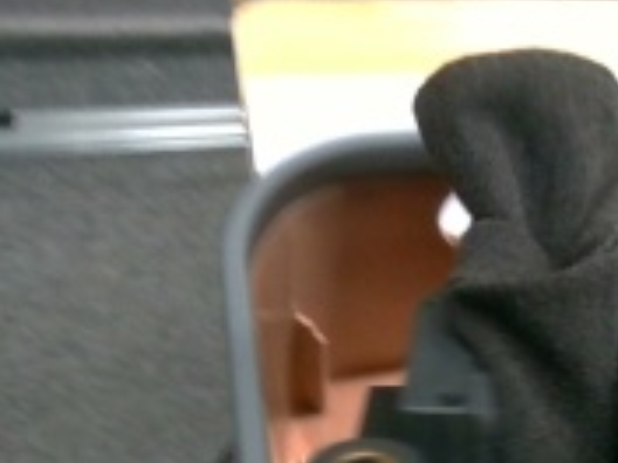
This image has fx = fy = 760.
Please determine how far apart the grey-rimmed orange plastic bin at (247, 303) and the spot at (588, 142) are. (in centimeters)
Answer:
7.0 centimeters
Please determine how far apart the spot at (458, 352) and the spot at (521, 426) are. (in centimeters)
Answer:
1.2 centimeters
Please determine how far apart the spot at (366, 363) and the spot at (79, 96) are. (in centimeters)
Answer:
116.1 centimeters
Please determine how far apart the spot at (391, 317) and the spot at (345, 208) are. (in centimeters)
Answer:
4.6 centimeters
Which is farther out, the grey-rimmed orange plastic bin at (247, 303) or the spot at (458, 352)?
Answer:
the grey-rimmed orange plastic bin at (247, 303)
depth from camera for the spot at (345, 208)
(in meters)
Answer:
0.187 meters
